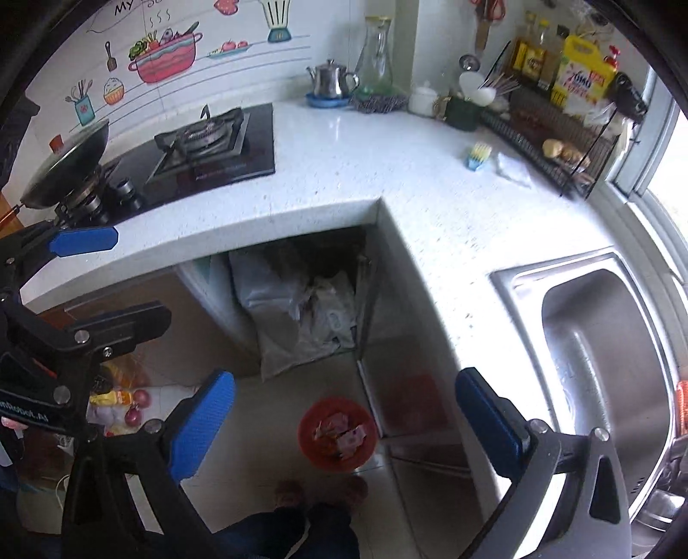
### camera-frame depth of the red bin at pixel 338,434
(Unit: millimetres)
796 mm

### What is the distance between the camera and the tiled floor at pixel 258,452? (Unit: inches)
31.4 in

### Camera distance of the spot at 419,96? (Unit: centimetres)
48.4 cm

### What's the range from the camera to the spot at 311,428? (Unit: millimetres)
774 mm

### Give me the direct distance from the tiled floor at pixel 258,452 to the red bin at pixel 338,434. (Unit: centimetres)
31.5 cm

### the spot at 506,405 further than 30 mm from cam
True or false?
true

